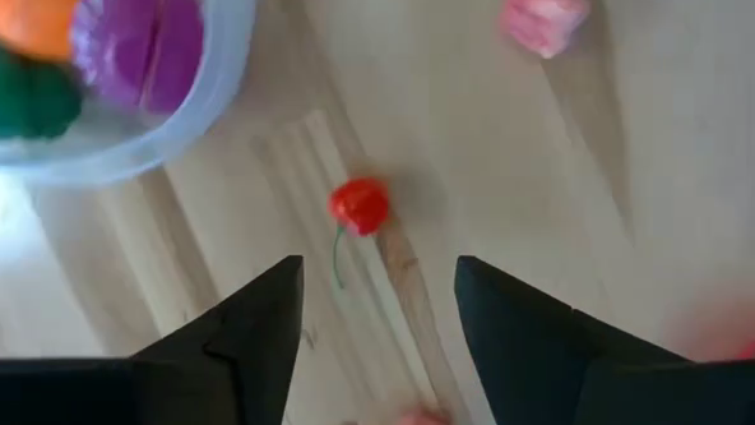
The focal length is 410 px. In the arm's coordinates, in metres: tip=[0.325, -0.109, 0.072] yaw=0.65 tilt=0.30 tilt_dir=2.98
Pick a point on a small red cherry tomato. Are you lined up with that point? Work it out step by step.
Small red cherry tomato: at (360, 199)
Going straight down, the gripper lands at: (410, 224)
Error right in the picture ≈ -0.019 m
Error up in the picture ≈ 0.013 m
Picture right, in the arm's axes = (cos(yaw), sin(yaw)) = (cos(0.65), sin(0.65)) = (0.796, 0.605)
Picture up, in the arm's axes = (-sin(yaw), cos(yaw)) = (-0.605, 0.796)
Move = error right × picture right + error up × picture up = -0.019 × (0.796, 0.605) + 0.013 × (-0.605, 0.796) = (-0.023, -0.001) m
Target = tip + move = (0.325, -0.109) + (-0.023, -0.001) = (0.302, -0.110) m
Length of the move = √((-0.023)² + (-0.001)²) = 0.023 m
Lined up (within 0.02 m)? 0.023 ≥ 0.02, so no
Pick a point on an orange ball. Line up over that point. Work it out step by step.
Orange ball: at (19, 3)
Going straight down, the gripper lands at: (410, 224)
Error right in the picture ≈ -0.143 m
Error up in the picture ≈ 0.090 m
Picture right, in the arm's axes = (cos(yaw), sin(yaw)) = (cos(0.65), sin(0.65)) = (0.796, 0.605)
Picture up, in the arm's axes = (-sin(yaw), cos(yaw)) = (-0.605, 0.796)
Move = error right × picture right + error up × picture up = -0.143 × (0.796, 0.605) + 0.090 × (-0.605, 0.796) = (-0.168, -0.015) m
Target = tip + move = (0.325, -0.109) + (-0.168, -0.015) = (0.157, -0.124) m
Length of the move = √((-0.168)² + (-0.015)²) = 0.169 m
Lined up before the move (within 0.02 m)? 0.169 ≥ 0.02, so no
